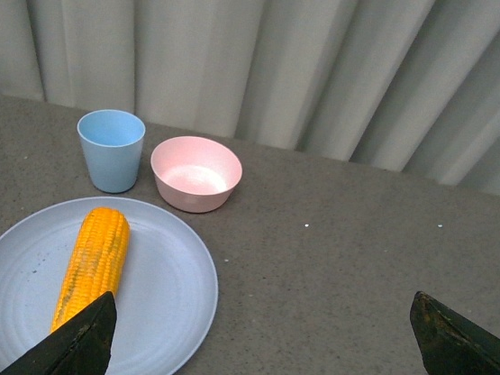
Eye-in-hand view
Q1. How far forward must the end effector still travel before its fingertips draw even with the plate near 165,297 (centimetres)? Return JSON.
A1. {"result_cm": 20.3}

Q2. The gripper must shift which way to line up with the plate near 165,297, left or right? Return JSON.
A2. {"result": "left"}

